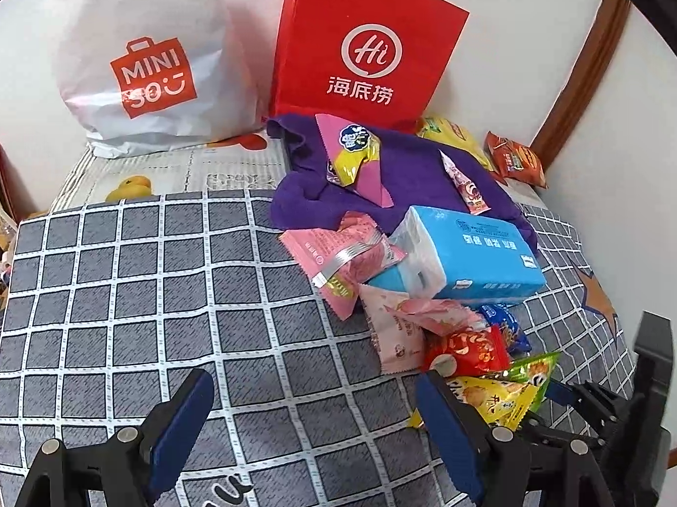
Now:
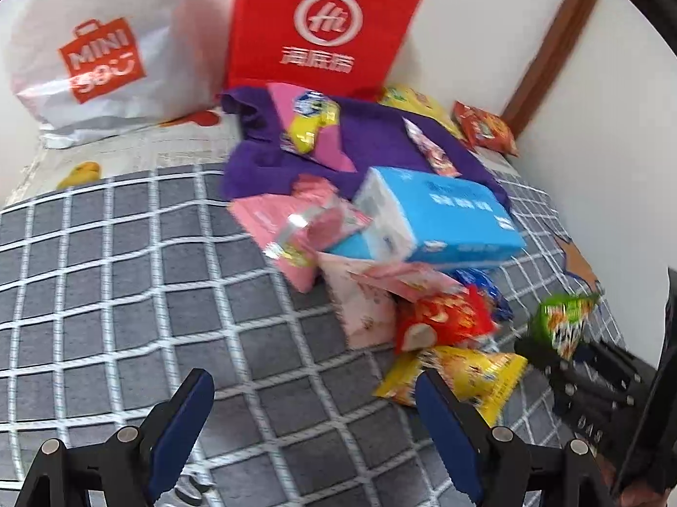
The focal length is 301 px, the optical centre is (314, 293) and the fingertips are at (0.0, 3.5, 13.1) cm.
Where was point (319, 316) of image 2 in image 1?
[356, 342]
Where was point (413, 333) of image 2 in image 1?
[438, 361]
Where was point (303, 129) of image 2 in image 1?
[347, 163]
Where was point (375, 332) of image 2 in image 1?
[406, 360]
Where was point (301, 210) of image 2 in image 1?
[346, 245]
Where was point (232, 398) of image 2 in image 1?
[275, 411]
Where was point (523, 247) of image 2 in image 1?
[545, 283]
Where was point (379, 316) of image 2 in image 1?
[410, 346]
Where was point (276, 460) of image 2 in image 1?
[310, 467]
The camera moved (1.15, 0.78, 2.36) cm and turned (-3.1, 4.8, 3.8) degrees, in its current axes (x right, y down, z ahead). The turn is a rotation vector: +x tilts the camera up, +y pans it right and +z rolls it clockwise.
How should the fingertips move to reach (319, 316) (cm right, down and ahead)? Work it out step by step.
Same point in image 1: (356, 342)
Lens distortion: small
Without the rotation = (356, 342) rotated by (3.1, -4.8, -3.8) degrees = (333, 323)
Disparity in x = 333 - 319 = 14 px
Pixels from centre = 333 - 314 = 19 px
Depth = (focal length × move right - pixels from centre × move ahead) / disparity = (301 × 1.15 - 19 × 2.36) / 14 = (346.15 - 44.84) / 14 = 301.31 / 14 = 21.5 cm
Right of the camera = (x - centre x) × depth / focal length = (319 - 314) × 21.5 / 301 = 0.4 cm
Down from the camera = (y - centre y) × depth / focal length = (316 - 293) × 21.5 / 301 = 1.6 cm
From the fingertips = (right, down, depth) - fingertips = (0.4, 1.6, 21.5) - (0.0, 3.5, 13.1) = (0.4, -1.9, 8.4) cm
Between the fingers? no
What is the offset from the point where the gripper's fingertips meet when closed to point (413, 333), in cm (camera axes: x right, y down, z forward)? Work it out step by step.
Same point in image 1: (438, 361)
Lens distortion: small
Without the rotation = (438, 361) rotated by (3.1, -4.8, -3.8) degrees = (412, 335)
Disparity in y = 335 - 333 = 2 px, too small to triangulate
Depth by eye ≈ 18.6 cm
Right of the camera ≈ 6.4 cm
Down from the camera ≈ 2.6 cm
From the fingertips = (right, down, depth) - fingertips = (6.4, 2.6, 18.6) - (0.0, 3.5, 13.1) = (6.4, -0.9, 5.5) cm
Between the fingers? no
